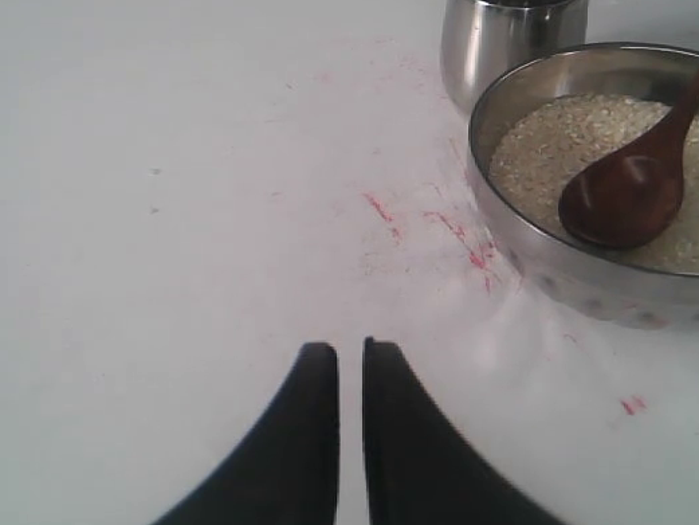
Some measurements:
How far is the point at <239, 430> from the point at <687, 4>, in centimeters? The 3D distance between the point at <239, 430> and the point at <687, 4> comes to 51.9 cm.
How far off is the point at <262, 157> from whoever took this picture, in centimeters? The point at <262, 157> lies at roughly 46.7 cm from the camera.
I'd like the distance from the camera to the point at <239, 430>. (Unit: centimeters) Relative to the camera, the point at <239, 430> sits at a depth of 32.8 cm.
